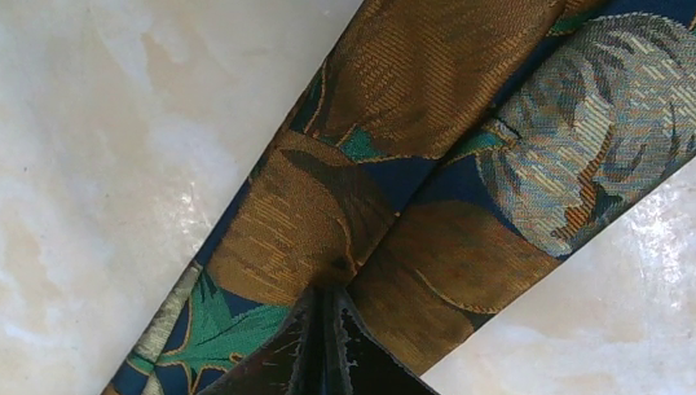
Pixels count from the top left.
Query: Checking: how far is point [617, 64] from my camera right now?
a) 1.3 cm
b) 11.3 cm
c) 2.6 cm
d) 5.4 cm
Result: b) 11.3 cm
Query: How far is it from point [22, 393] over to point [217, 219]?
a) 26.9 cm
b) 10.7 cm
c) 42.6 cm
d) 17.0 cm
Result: b) 10.7 cm
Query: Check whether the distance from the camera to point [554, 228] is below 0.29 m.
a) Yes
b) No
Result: a) Yes
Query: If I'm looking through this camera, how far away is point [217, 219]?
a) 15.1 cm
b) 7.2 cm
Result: a) 15.1 cm
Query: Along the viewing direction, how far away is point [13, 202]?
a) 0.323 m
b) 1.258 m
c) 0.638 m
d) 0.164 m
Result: d) 0.164 m
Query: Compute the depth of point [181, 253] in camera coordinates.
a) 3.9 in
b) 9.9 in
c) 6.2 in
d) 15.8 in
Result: c) 6.2 in
